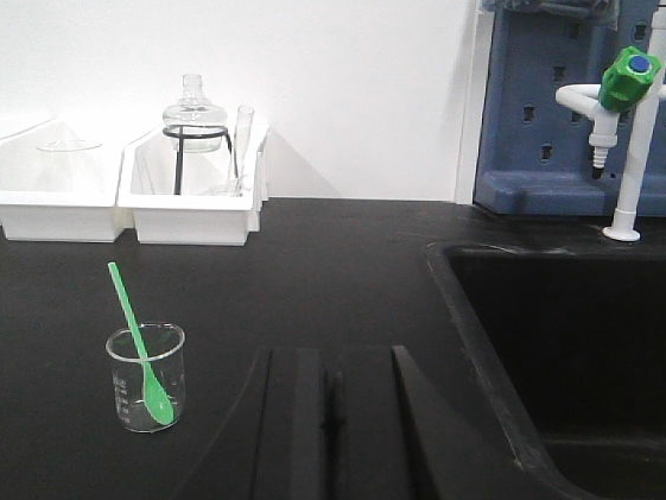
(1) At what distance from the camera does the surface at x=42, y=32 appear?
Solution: 818 mm
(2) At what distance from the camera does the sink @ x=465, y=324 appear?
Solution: 546 mm
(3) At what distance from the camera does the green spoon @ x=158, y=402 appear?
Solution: 390 mm
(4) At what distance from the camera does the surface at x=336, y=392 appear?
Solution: 101 mm
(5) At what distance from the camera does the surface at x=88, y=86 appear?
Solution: 845 mm
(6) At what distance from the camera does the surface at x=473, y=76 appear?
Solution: 831 mm
